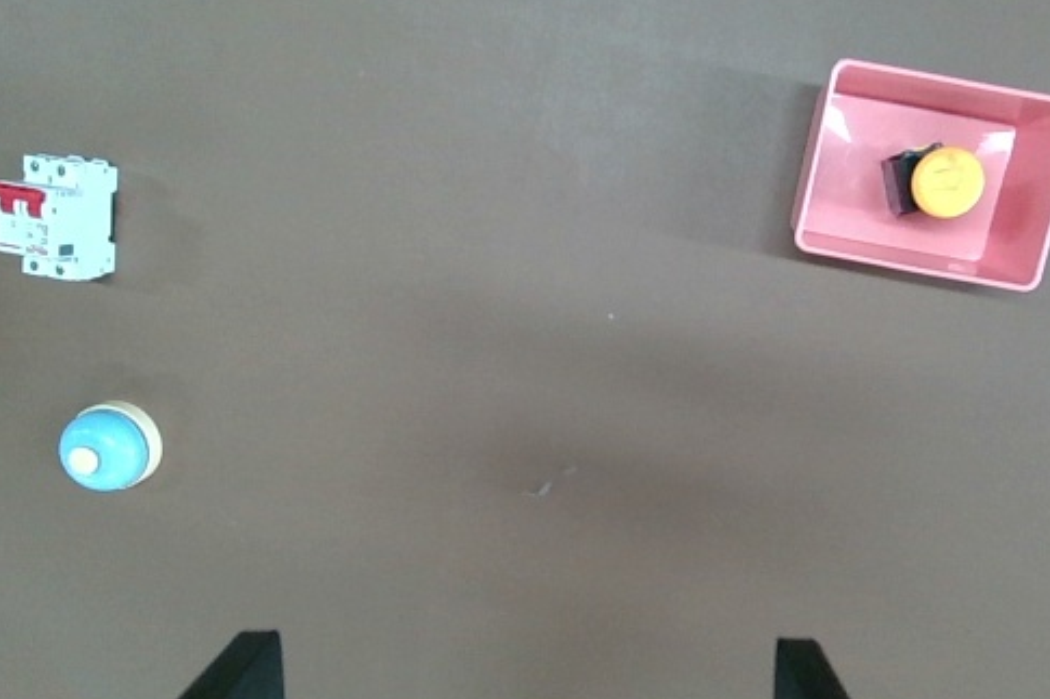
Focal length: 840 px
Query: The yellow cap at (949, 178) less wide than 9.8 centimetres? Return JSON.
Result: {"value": true}
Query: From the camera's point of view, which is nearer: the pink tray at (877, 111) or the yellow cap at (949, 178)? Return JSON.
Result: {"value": "yellow cap"}
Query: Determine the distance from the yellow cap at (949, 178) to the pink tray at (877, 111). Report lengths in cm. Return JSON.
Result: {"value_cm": 9.3}
